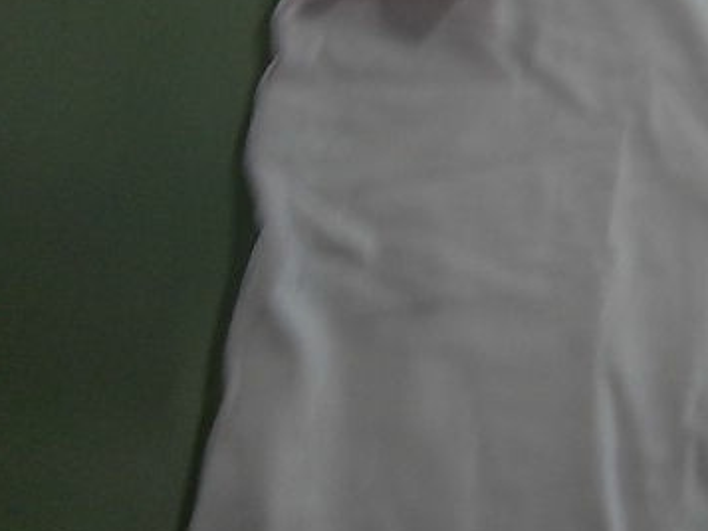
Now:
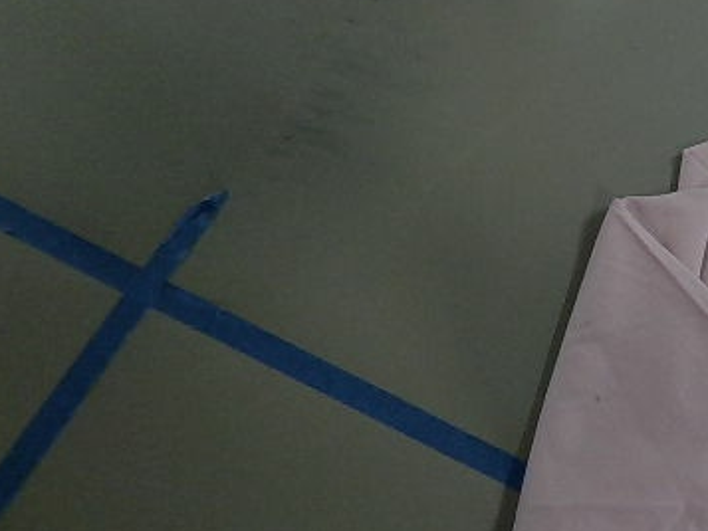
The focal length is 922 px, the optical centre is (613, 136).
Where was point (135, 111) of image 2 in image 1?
out of view
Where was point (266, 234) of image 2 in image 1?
out of view
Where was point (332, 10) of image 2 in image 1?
out of view
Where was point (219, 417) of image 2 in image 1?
out of view
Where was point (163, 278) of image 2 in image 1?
out of view
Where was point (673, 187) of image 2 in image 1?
out of view
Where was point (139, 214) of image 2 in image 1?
out of view
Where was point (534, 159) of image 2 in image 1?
out of view
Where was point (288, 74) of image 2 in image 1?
out of view
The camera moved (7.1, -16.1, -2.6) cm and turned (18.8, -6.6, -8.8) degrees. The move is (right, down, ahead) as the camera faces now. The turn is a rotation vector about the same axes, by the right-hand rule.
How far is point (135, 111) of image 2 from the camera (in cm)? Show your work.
Match in image 1: out of view, so can't triangulate
Depth ≈ 34.4 cm
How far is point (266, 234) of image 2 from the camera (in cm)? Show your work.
Match in image 1: out of view, so can't triangulate
Depth ≈ 34.0 cm
